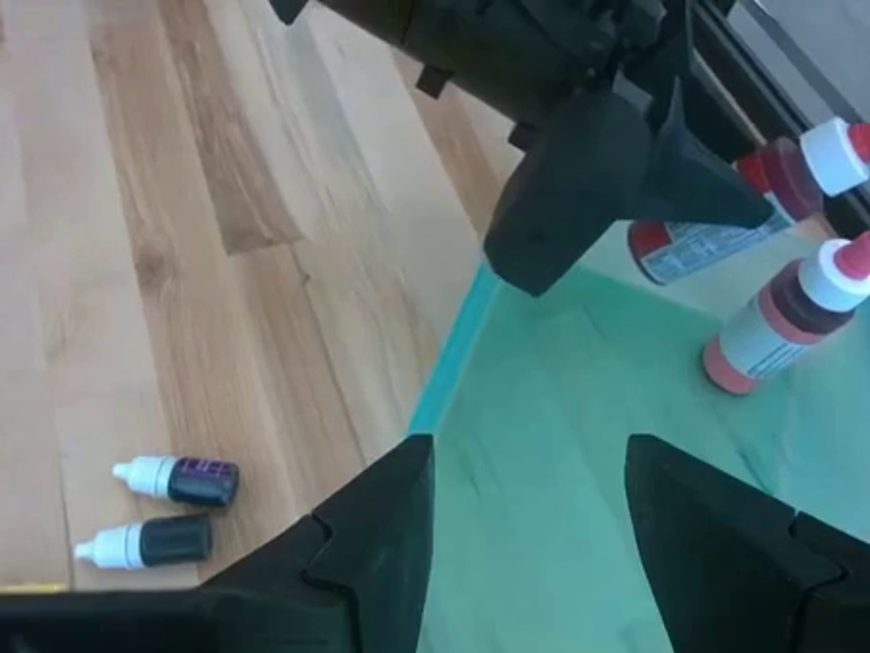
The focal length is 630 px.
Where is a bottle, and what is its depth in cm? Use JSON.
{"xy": [805, 305], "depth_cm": 25.7}
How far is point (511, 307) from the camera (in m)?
0.331
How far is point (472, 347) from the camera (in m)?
0.315
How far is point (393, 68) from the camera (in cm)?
40.3
